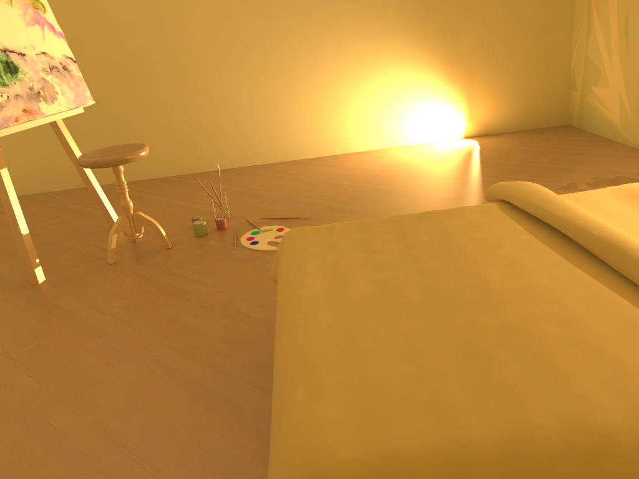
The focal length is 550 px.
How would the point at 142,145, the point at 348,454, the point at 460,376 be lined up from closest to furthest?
the point at 348,454, the point at 460,376, the point at 142,145

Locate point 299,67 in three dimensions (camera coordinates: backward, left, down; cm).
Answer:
(-431, 15, -134)

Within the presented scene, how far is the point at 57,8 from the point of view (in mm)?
4063

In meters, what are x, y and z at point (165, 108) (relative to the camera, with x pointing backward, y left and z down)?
(-4.36, 1.21, -1.04)

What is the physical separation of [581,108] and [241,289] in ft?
11.0

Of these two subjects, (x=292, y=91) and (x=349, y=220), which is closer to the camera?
(x=349, y=220)

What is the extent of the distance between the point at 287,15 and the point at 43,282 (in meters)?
2.63

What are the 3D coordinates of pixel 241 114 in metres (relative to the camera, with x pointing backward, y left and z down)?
(-4.42, 0.62, -1.00)

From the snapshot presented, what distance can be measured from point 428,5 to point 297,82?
115cm

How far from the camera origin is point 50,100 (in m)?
2.99

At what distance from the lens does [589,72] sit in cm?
418

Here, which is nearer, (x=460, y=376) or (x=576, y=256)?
(x=460, y=376)

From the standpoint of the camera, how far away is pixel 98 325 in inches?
88.3

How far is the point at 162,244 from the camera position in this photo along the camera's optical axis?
120 inches

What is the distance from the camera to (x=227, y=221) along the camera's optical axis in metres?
3.30

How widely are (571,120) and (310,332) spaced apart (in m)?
4.14

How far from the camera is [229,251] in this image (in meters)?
2.83

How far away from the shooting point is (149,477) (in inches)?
56.2

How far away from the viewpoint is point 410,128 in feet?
14.9

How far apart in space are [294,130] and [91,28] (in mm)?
1691

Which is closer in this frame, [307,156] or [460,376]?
[460,376]

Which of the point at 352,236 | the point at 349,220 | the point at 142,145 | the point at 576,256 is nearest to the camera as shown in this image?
the point at 576,256

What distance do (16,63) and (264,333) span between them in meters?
1.99
